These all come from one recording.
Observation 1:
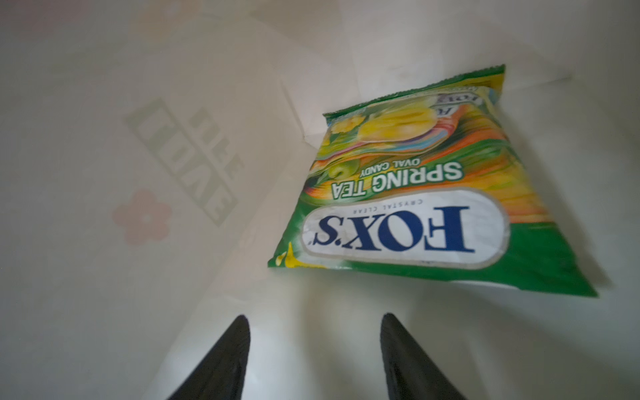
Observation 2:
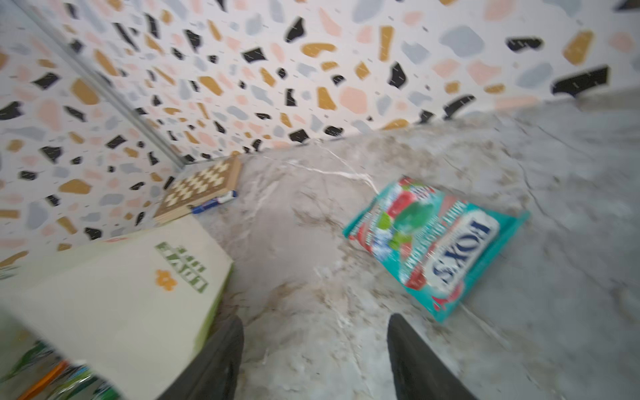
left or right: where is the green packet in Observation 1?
right
